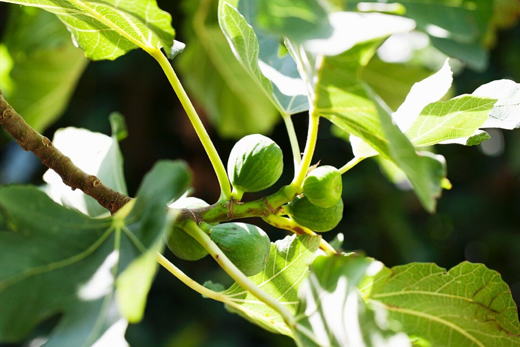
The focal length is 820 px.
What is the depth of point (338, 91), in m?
0.426
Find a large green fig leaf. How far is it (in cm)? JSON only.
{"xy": [372, 119], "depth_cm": 42.8}
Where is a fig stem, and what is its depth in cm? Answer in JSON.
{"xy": [196, 125], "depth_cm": 49.0}
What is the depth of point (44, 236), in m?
0.427
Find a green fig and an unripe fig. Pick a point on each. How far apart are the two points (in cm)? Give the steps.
Green fig: pixel (182, 237), depth ≈ 47.7 cm
Unripe fig: pixel (243, 245), depth ≈ 47.2 cm
Gap across the image ≈ 3.6 cm
Depth gap = 47.7 - 47.2 = 0.5 cm
Total distance = √(gap across the image² + depth gap²) = √(3.6² + 0.5²) = 3.6 cm
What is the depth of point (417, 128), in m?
0.489
